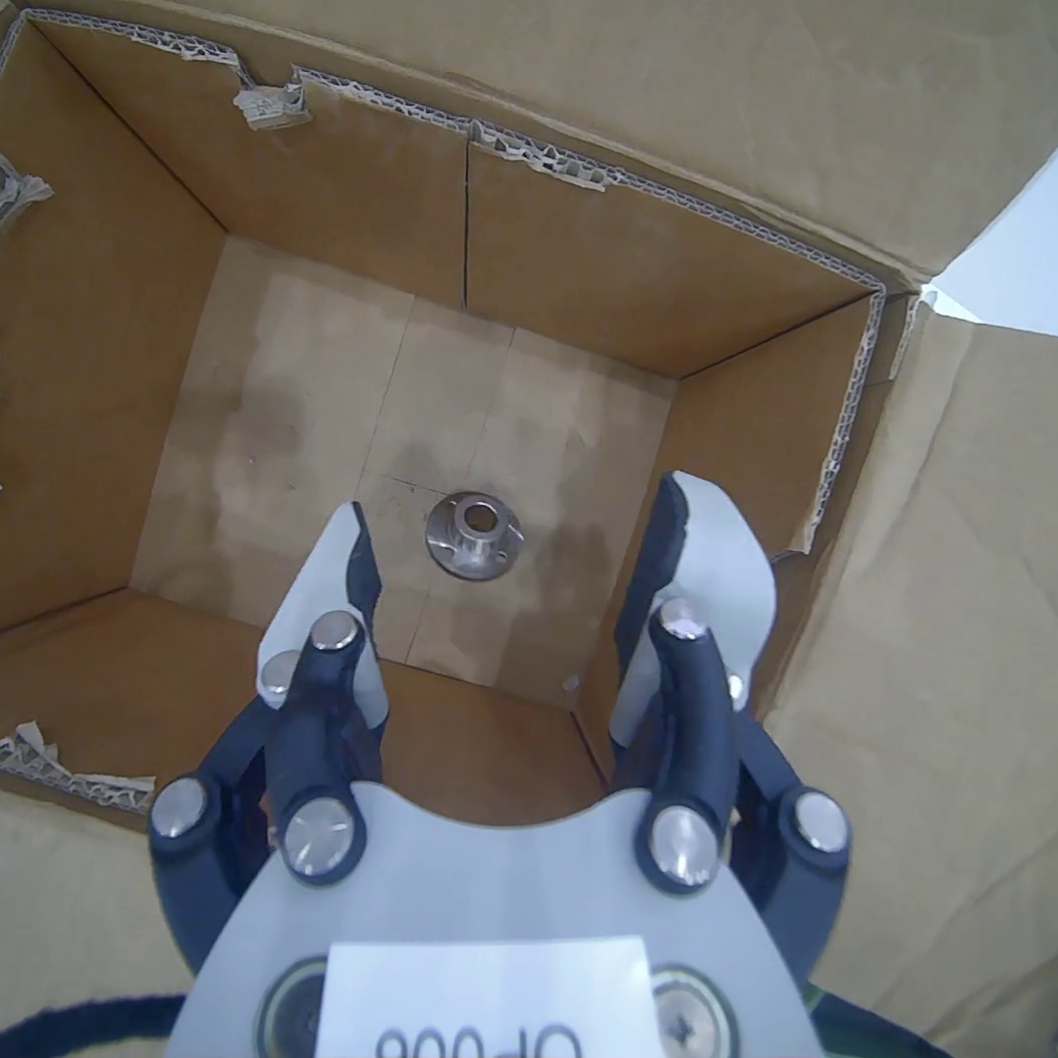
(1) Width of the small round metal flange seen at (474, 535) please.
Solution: roughly 6.1 cm
